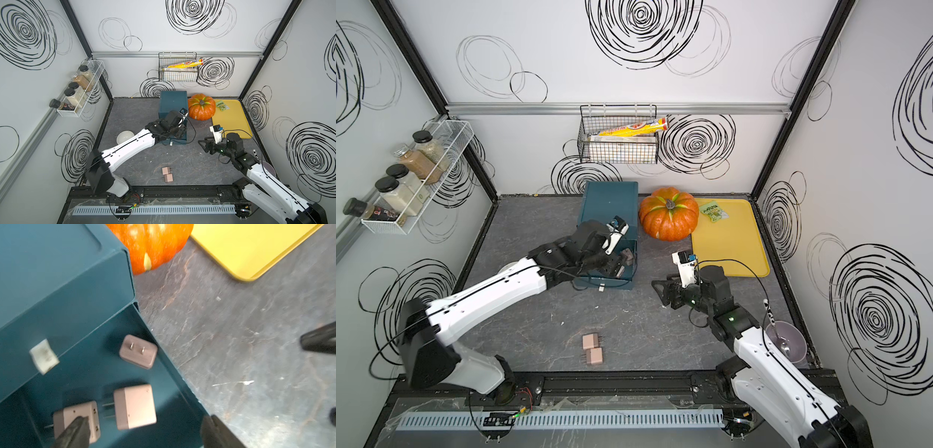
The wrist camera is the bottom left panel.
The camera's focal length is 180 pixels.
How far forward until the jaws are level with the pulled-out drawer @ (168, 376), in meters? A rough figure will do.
0.12 m

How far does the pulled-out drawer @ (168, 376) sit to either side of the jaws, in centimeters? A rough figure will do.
3 cm right

